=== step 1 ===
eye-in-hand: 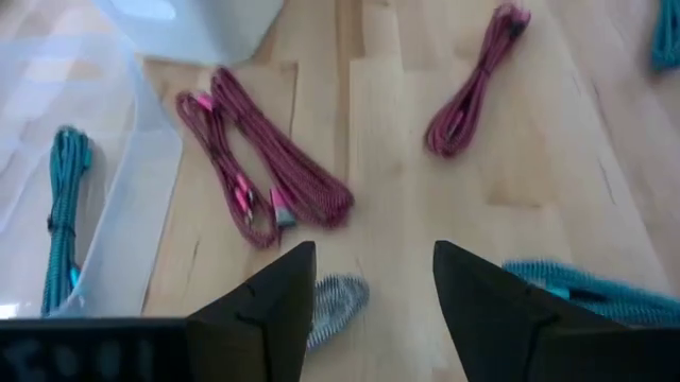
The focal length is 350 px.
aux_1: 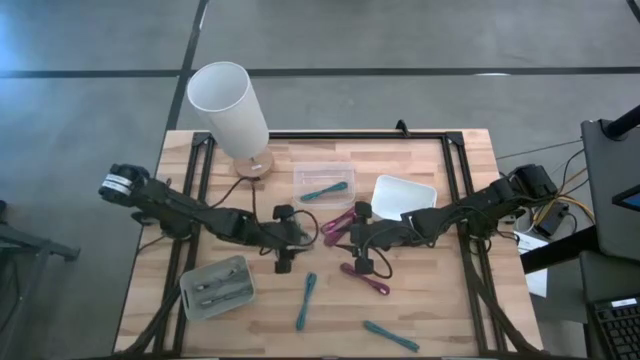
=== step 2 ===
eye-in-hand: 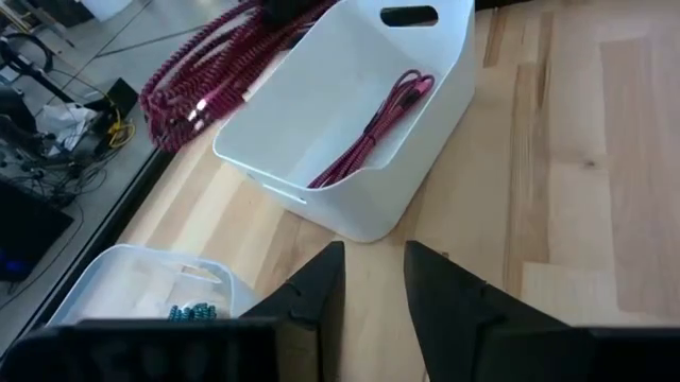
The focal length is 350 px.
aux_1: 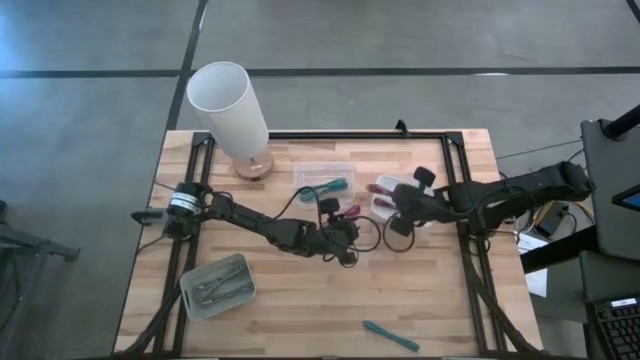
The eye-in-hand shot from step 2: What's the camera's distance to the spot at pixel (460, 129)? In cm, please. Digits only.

28.5

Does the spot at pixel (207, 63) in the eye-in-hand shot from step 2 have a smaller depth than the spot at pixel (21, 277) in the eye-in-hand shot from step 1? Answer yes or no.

yes

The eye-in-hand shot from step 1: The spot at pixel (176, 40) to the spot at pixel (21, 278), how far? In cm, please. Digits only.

20.6

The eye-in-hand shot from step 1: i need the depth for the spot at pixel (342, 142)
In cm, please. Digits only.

25.7

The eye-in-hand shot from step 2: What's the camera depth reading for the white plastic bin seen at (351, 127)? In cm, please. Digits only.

33.5

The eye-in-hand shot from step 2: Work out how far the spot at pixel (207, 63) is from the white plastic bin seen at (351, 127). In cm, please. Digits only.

19.3

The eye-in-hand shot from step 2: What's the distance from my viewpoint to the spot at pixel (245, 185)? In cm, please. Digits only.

35.4

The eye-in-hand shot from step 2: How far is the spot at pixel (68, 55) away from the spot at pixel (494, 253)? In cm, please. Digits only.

528.9

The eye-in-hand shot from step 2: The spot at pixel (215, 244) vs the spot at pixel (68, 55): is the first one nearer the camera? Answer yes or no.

yes

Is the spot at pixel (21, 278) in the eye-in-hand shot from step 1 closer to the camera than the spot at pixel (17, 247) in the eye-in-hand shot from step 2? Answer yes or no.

yes

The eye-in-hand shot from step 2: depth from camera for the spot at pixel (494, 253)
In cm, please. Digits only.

21.6

